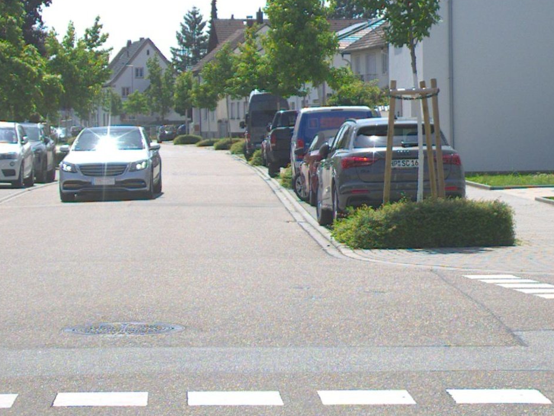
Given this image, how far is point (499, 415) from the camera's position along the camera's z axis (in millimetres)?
10322

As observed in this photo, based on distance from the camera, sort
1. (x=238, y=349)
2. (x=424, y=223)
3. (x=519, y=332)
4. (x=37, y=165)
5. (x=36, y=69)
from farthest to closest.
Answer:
(x=36, y=69), (x=37, y=165), (x=424, y=223), (x=519, y=332), (x=238, y=349)

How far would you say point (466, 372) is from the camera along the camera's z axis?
39.2 feet

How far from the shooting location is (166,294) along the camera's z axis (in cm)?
1697

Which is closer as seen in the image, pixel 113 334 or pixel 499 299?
pixel 113 334

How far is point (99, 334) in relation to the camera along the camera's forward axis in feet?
45.9

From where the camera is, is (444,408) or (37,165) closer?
(444,408)

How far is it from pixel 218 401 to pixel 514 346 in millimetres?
3255

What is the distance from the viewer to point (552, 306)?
15654 millimetres

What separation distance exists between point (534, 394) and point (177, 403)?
6.35 feet

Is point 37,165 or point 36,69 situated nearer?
point 37,165

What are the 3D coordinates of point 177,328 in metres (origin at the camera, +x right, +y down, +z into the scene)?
(-0.69, 0.83, 14.19)

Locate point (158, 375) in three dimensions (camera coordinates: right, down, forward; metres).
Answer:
(-0.68, 0.96, 11.77)

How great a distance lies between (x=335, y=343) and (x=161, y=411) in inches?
128

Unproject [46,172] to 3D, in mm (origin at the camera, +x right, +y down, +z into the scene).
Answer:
(-6012, -936, 53059)

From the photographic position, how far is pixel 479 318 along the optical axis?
1475cm

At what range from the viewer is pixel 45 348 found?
43.3 ft

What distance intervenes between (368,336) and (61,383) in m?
2.98

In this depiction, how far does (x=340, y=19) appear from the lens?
48924 mm

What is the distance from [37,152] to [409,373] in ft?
130

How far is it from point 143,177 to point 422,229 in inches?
712

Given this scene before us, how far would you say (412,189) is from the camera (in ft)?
89.7

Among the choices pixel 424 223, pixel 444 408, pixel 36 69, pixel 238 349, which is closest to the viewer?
pixel 444 408
